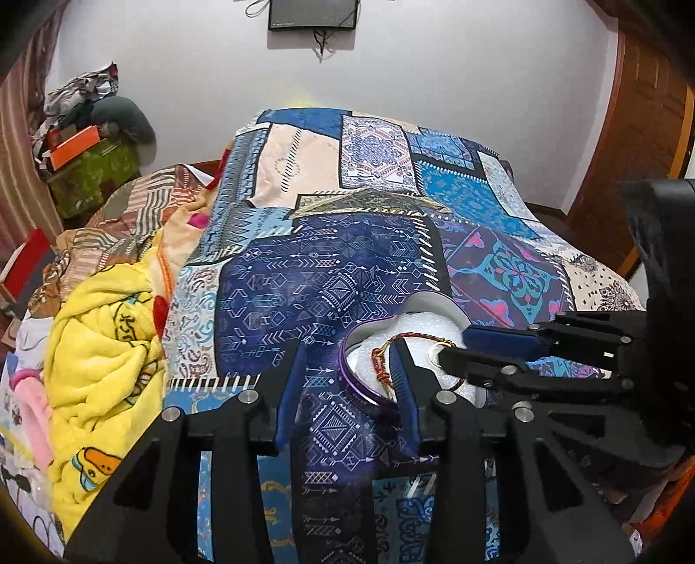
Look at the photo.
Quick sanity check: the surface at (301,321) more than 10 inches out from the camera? No.
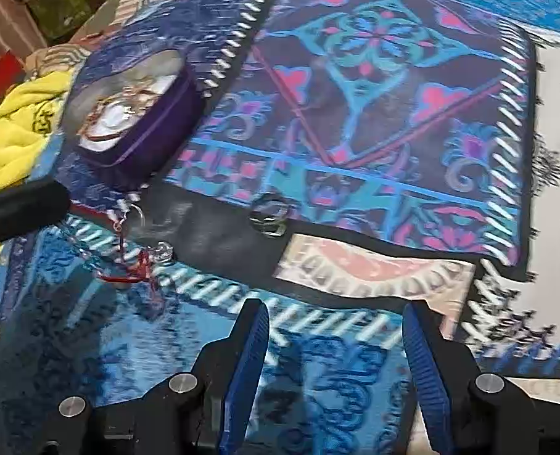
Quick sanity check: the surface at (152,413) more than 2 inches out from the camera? Yes.
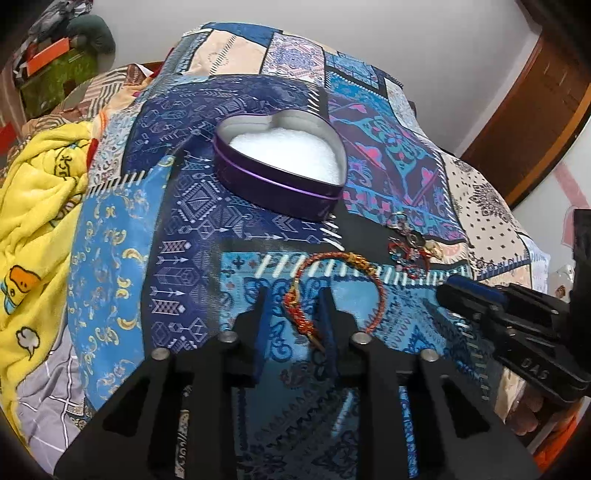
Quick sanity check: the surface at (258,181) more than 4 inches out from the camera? Yes.
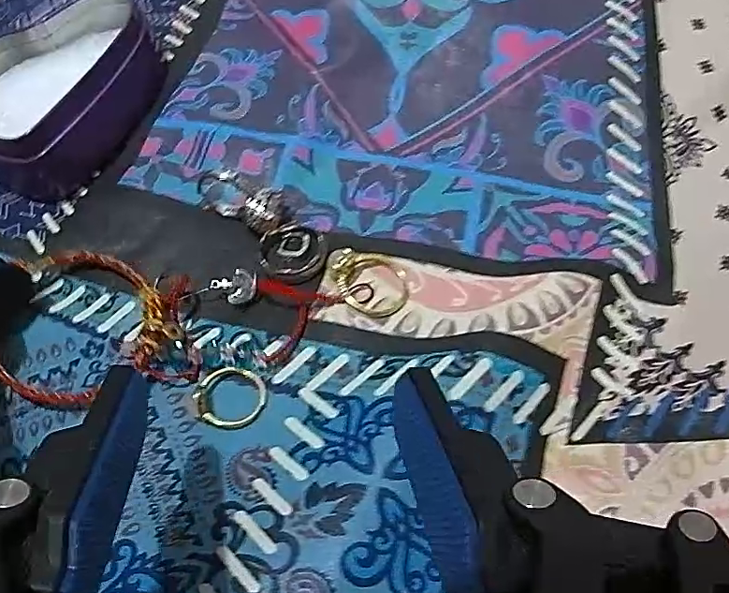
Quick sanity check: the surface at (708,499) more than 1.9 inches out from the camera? Yes.
